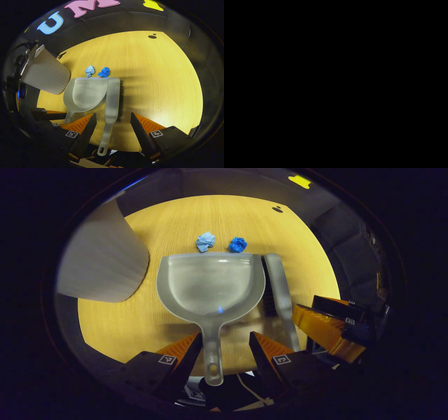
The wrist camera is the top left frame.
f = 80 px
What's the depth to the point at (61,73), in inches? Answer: roughly 11.5 in
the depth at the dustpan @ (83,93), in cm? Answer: roughly 27.4 cm
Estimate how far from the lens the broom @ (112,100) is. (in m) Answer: roughly 0.180 m
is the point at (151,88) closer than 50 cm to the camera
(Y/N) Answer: Y
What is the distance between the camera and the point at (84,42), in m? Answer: roughly 0.551 m
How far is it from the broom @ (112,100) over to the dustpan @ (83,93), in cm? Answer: roughly 14.7 cm
